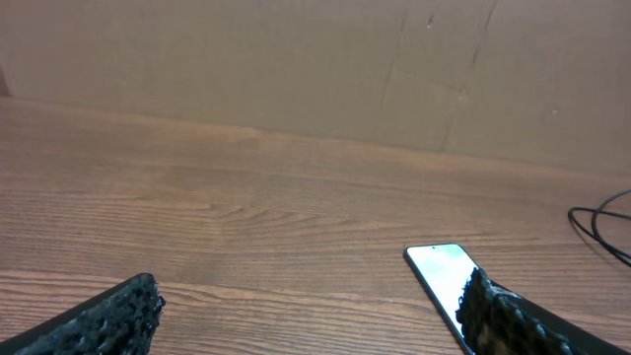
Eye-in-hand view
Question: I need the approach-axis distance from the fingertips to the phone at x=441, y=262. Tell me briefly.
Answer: 7.9 in ahead.

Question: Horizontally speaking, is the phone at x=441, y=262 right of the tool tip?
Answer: yep

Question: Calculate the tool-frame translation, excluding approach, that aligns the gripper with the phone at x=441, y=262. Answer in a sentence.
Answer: It's 5.4 in to the right and 6.4 in down.

